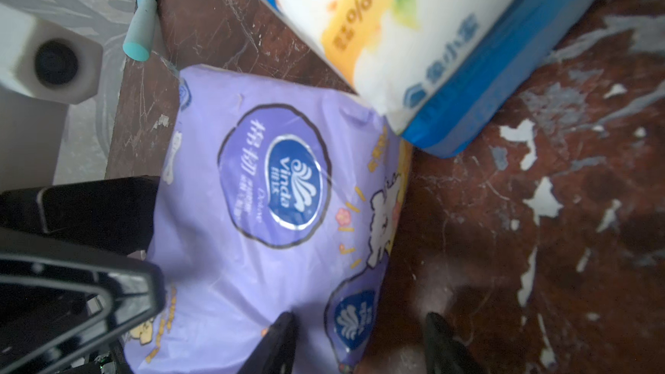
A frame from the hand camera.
### In the gripper's frame of reference, is the purple pack at (258, 192) up or down from the jaws' axis, and how much?
4.2 cm up

### What's the remaining forward stroke to the purple pack at (258, 192)?
1.7 cm

### State whether the blue-and-white pack at (416, 46) appears left or right of the gripper.
right

### Let me know the depth of the blue-and-white pack at (416, 46).
5.2 cm

